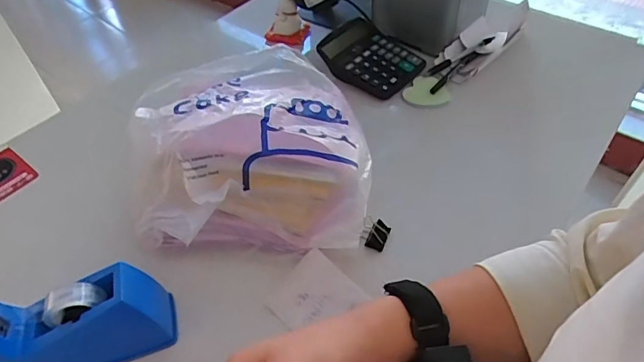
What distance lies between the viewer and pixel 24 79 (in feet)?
5.508

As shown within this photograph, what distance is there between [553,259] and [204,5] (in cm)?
273.8

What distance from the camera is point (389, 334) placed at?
297 millimetres

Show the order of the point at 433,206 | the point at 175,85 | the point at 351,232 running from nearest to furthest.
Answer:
the point at 351,232
the point at 175,85
the point at 433,206

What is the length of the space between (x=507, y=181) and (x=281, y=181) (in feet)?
1.860

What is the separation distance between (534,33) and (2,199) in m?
0.817

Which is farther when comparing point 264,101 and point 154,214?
point 264,101

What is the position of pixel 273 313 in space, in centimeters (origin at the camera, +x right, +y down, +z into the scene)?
(-4.9, 13.4, 45.2)

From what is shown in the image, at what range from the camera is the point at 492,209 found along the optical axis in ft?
3.047

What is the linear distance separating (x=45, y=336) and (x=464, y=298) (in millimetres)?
352

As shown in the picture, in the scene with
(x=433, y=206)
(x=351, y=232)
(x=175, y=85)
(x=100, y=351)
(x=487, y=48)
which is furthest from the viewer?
(x=433, y=206)

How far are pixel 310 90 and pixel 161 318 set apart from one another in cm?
31.4

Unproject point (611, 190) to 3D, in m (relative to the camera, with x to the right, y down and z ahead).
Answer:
(1.057, 0.035, 1.625)

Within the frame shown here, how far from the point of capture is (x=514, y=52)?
710 mm

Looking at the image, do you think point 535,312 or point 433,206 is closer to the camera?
point 535,312

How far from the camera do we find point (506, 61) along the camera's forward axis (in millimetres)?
704

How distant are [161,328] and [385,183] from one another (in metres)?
0.559

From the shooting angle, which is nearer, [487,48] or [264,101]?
[264,101]

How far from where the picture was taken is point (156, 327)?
412mm

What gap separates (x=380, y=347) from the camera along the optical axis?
29.5 cm

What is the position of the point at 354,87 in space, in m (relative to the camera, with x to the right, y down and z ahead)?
(0.050, -0.143, 0.685)

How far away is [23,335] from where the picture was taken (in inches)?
15.21

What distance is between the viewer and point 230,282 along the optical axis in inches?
18.54
